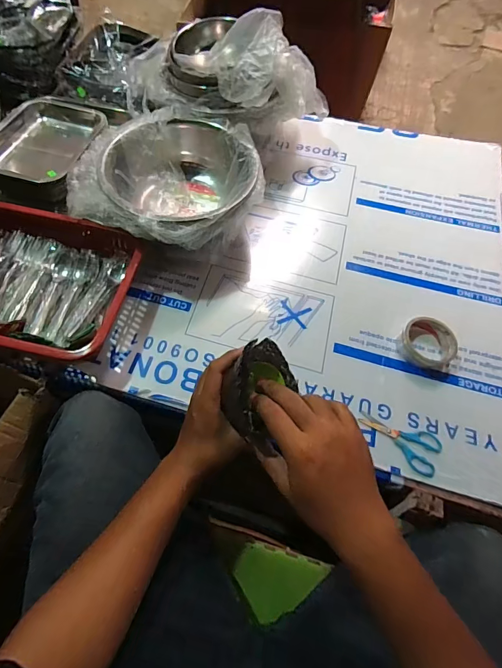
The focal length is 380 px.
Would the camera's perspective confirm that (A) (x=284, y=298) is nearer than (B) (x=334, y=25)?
Yes

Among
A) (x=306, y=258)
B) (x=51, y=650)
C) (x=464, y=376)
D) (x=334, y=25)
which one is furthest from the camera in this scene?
(x=334, y=25)

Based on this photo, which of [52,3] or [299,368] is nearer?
[299,368]

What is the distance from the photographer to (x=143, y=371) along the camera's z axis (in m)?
0.628

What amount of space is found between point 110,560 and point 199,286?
1.454 ft

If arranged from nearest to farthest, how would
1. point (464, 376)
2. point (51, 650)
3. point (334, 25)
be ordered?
point (51, 650) → point (464, 376) → point (334, 25)

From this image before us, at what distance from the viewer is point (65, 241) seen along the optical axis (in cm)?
67.2

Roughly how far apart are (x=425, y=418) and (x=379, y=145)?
25.19 inches

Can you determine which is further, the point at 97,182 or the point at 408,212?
the point at 408,212

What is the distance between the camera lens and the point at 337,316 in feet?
2.308

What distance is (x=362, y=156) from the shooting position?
2.853 feet

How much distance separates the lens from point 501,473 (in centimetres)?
61.0

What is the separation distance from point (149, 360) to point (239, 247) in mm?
288

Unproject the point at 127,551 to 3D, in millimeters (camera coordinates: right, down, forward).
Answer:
(-122, 208, 390)

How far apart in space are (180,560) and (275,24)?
85.4 centimetres

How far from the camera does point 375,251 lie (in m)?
0.771

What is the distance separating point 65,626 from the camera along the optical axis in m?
0.348

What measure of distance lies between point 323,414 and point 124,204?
17.75 inches

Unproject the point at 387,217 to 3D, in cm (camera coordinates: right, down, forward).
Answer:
(29.5, -25.6, 80.5)

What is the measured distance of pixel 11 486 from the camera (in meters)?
0.594

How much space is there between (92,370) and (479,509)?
0.621 meters

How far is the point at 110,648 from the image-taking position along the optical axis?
371 mm

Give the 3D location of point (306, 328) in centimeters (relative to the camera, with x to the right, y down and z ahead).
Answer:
(9.9, -1.5, 69.0)
